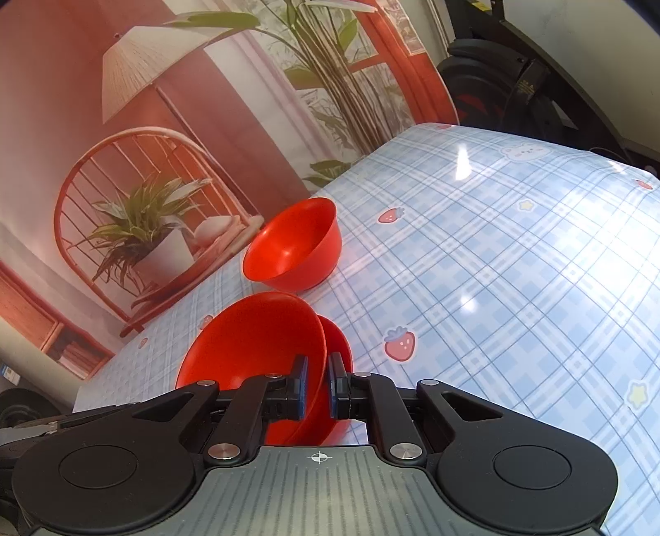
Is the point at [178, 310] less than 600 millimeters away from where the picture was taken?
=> yes
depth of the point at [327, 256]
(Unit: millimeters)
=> 290 millimeters
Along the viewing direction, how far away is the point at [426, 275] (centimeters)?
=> 25.0 centimeters
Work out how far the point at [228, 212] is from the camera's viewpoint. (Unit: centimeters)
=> 60.5 centimeters
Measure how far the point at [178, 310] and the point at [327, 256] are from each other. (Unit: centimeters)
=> 31.7 centimeters
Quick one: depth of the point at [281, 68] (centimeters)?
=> 48.8 centimeters
